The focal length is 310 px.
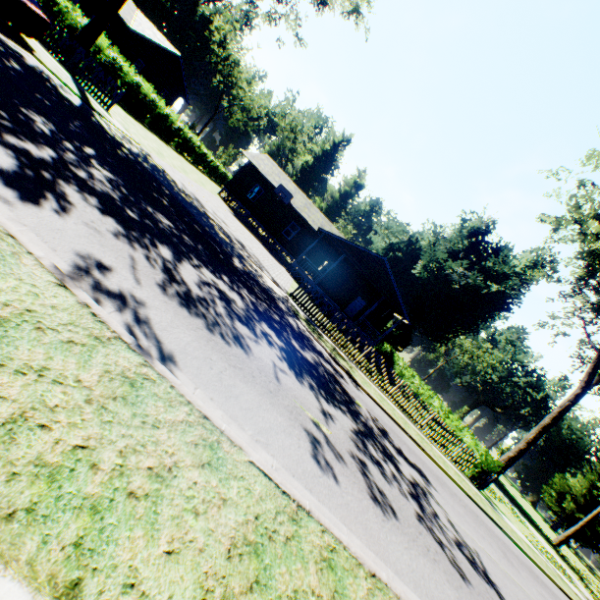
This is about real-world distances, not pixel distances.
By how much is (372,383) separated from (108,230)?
1352 cm

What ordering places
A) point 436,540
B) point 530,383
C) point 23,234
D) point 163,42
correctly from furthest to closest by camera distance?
1. point 530,383
2. point 163,42
3. point 436,540
4. point 23,234

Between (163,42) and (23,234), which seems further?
(163,42)

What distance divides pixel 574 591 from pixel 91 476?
25.7 m

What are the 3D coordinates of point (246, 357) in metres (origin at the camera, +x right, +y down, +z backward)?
(-0.98, 1.07, -5.79)

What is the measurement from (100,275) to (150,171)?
32.1 ft

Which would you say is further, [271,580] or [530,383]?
[530,383]

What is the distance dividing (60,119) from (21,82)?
3.45 feet

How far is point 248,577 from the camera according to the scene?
234cm

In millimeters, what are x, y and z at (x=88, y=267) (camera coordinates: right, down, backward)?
(-2687, -410, -4008)

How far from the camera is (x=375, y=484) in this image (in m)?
6.03

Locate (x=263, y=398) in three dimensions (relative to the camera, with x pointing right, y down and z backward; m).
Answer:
(-0.59, 1.60, -5.09)

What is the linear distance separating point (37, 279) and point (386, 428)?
10488 millimetres

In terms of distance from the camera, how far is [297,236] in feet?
103

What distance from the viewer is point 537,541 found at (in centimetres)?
2115

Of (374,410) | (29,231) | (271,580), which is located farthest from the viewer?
(374,410)

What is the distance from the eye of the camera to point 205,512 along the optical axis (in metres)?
2.48

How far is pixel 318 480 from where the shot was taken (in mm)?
4486

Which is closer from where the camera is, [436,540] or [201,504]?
[201,504]

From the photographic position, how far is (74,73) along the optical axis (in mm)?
14527

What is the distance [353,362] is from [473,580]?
32.2ft

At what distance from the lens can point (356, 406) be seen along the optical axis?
977 centimetres

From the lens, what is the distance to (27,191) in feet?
13.9
